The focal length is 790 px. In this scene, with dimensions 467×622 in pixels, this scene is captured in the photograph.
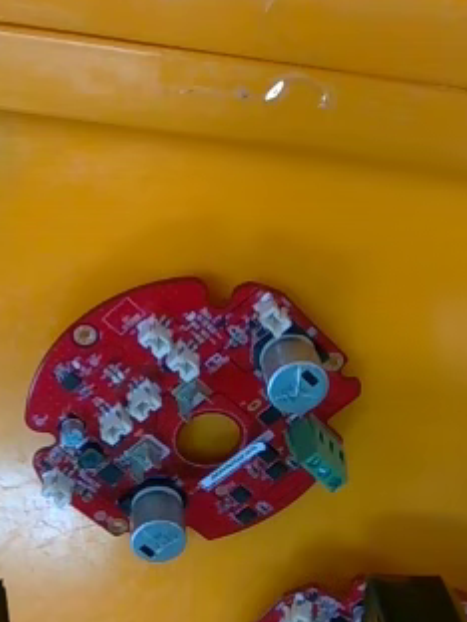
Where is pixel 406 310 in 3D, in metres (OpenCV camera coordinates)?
(0.049, -0.001, 0.226)

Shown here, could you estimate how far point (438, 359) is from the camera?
233 millimetres

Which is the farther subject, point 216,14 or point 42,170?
point 42,170

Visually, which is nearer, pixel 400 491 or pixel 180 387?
pixel 180 387

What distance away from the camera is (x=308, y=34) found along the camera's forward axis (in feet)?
0.447

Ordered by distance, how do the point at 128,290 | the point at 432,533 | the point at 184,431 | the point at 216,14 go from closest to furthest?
the point at 216,14, the point at 128,290, the point at 184,431, the point at 432,533

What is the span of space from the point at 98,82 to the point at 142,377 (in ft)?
0.328

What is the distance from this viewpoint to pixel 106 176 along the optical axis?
0.684 feet

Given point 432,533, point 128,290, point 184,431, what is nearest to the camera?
point 128,290

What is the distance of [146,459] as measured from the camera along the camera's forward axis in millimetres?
234

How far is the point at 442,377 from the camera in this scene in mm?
235

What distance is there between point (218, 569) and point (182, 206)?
4.78 inches

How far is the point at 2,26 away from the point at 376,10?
66 mm

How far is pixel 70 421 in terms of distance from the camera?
0.727ft

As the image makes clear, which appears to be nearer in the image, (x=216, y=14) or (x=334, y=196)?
(x=216, y=14)

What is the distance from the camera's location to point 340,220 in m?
0.215

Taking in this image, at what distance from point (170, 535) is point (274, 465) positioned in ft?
0.120

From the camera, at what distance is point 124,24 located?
0.441 feet

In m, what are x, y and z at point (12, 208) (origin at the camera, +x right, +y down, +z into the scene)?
(-0.061, -0.028, 0.211)

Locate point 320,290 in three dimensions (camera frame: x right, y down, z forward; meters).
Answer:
(0.024, -0.006, 0.223)

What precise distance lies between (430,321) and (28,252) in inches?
4.53

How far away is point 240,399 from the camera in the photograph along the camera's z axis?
8.93 inches

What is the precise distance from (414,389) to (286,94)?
12.2 centimetres
